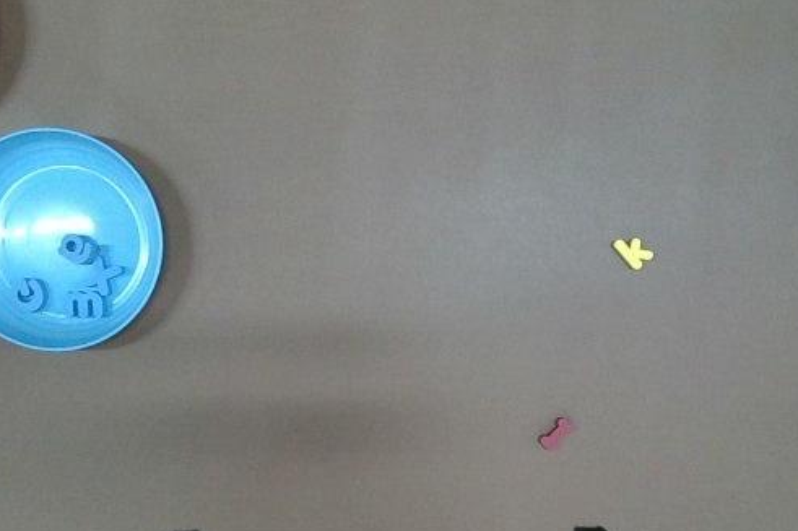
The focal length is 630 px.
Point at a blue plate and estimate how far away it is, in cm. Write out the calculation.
Location: (49, 224)
Opposite edges: (52, 129), (52, 349)
Apparent span = 349 - 129 = 220 px
Real span: about 19.7 cm
Depth = focal length * real span / apparent span = 630 * 19.7 / 220 = 56.4 cm
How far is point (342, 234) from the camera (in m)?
0.583
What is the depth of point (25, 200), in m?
0.573
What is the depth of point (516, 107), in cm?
57.6
